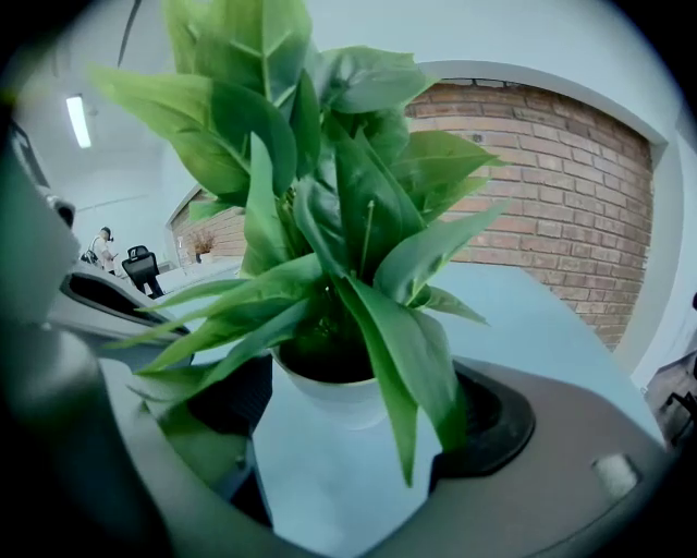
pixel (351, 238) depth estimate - 3.5 inches
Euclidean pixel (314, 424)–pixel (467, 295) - 13.2 inches
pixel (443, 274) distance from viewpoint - 16.4 inches
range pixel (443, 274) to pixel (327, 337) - 16.4 inches
